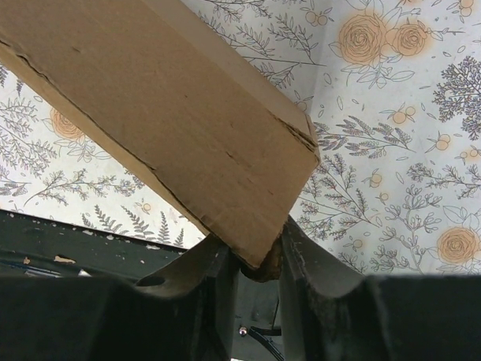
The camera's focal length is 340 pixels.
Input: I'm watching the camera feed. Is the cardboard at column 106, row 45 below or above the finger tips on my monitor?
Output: above
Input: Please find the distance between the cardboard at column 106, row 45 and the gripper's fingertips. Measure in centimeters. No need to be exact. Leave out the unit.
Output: 9
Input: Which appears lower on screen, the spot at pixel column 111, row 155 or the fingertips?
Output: the fingertips
